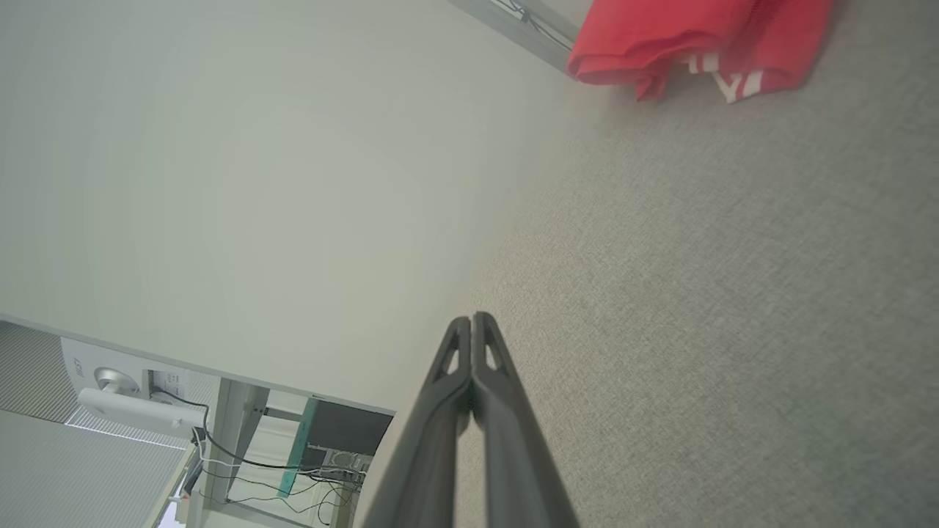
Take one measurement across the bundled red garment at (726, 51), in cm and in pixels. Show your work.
Actual span ≈ 13.2 cm
Edge pixels: (572, 51), (815, 51)
Apparent span = 815 − 572 = 243 px
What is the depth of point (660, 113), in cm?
22.9
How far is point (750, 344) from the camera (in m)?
0.138
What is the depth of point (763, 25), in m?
0.157
